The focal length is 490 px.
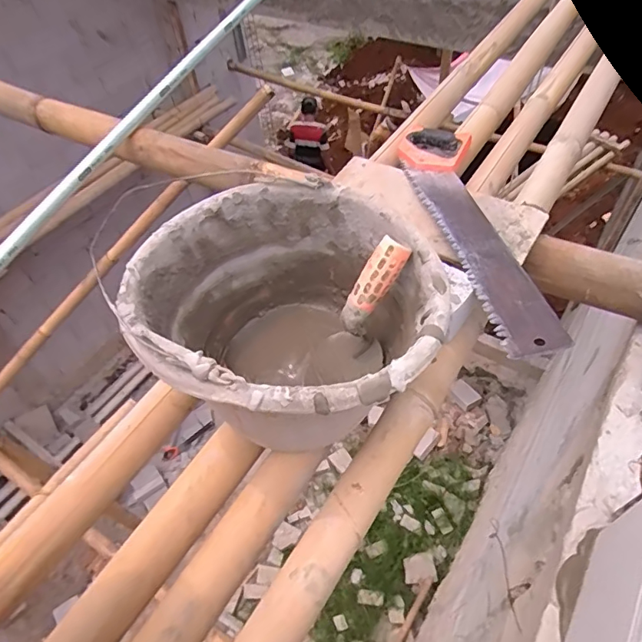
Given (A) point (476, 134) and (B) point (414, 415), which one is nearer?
(B) point (414, 415)

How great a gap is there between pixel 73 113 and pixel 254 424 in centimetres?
124.3

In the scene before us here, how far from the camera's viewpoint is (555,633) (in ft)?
1.660

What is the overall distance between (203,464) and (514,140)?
72.6 cm

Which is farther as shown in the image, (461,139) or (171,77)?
(171,77)

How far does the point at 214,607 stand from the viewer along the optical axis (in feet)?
1.540

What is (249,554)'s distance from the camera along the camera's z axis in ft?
1.610

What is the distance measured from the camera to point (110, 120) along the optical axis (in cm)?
132.5

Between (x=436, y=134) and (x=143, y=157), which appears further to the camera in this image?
(x=143, y=157)

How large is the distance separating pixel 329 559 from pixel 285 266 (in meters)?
0.316

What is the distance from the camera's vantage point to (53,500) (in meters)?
0.527

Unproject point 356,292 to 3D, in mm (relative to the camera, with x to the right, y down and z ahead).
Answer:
(35, -28, 476)

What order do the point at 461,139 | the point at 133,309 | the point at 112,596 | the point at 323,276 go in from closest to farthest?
the point at 133,309
the point at 112,596
the point at 323,276
the point at 461,139

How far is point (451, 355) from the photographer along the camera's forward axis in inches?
23.64

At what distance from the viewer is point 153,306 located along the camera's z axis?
464 mm

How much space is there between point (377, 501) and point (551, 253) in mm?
460

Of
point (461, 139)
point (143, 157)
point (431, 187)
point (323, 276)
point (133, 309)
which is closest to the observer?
point (133, 309)

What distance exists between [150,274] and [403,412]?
30.4 cm

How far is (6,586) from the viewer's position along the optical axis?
0.488 m

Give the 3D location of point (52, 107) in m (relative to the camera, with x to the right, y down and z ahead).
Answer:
(-0.715, -0.568, 1.309)

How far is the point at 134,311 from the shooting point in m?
0.425

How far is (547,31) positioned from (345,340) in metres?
0.954

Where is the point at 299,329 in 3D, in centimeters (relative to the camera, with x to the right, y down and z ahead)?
(-2.6, 1.0, 58.3)
